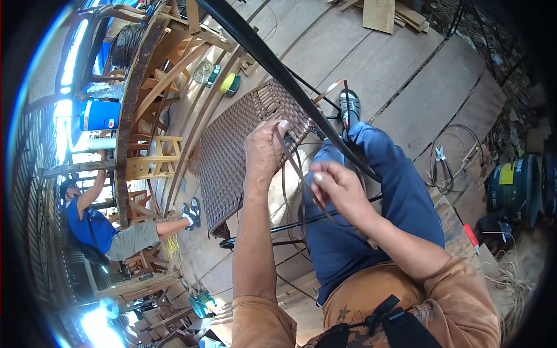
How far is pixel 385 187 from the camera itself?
1.356ft

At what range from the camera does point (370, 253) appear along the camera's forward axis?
0.42 m

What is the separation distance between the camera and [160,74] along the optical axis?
1.42m

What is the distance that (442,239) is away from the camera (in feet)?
1.01

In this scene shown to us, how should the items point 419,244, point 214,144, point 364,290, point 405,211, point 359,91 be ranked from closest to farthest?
point 419,244 < point 364,290 < point 405,211 < point 214,144 < point 359,91

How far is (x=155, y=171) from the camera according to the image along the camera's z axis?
52.35 inches

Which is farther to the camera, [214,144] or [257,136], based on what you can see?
[214,144]

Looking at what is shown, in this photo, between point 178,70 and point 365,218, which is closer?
point 365,218

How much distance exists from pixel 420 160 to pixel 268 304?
791mm

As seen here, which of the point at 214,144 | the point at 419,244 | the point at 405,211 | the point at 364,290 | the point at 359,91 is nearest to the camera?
the point at 419,244

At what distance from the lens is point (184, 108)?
4.943 feet

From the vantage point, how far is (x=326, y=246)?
0.47 meters

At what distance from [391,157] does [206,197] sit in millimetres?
528

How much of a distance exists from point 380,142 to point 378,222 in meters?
0.35

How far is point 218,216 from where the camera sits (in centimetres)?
40.4

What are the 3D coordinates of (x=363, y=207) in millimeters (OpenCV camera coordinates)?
(123, 43, 255)

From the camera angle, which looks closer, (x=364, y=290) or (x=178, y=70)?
(x=364, y=290)

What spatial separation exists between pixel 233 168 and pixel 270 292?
29.0 cm

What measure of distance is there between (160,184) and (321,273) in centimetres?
233.8

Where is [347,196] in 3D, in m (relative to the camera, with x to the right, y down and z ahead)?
(0.097, 0.026, 0.260)

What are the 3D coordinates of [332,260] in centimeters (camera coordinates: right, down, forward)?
(13.7, 22.7, 45.0)

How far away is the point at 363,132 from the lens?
23.32 inches

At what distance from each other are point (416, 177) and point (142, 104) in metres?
1.23
